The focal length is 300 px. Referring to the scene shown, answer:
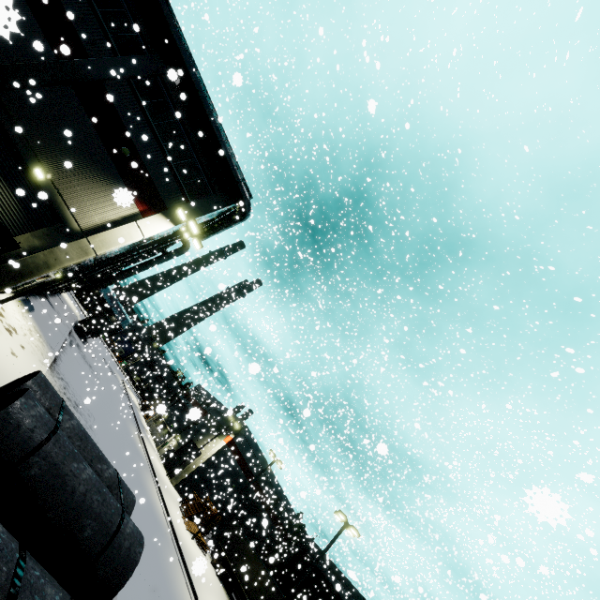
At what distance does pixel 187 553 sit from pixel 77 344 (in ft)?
82.5

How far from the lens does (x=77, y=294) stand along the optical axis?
243 feet

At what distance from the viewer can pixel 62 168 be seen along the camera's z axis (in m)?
15.0

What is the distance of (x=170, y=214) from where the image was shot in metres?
17.7

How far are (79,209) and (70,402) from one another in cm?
1150

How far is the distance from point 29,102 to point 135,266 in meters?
22.9

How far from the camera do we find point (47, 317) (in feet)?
83.6

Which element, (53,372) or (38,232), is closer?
(38,232)

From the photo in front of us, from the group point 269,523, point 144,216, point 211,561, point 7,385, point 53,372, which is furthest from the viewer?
point 269,523

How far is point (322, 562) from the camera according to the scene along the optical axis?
41.5 metres

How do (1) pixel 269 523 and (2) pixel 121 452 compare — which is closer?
(2) pixel 121 452

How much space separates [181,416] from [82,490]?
54745mm

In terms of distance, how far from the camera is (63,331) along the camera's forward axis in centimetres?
2873

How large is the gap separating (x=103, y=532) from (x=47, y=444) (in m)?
1.14

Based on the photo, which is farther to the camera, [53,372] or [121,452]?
[121,452]

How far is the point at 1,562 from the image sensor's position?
1.50 metres

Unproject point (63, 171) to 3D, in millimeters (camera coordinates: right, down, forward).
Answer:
(-11854, -6455, 15023)

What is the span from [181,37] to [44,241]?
47.1 ft

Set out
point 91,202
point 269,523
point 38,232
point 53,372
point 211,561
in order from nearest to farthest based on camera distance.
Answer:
1. point 38,232
2. point 91,202
3. point 53,372
4. point 211,561
5. point 269,523

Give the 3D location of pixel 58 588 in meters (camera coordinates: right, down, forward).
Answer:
(-1.43, 1.70, 1.77)

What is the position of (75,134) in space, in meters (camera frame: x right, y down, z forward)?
(-11.43, -8.42, 15.27)

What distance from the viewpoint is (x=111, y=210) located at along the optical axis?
16203mm

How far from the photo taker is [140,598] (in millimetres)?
11375
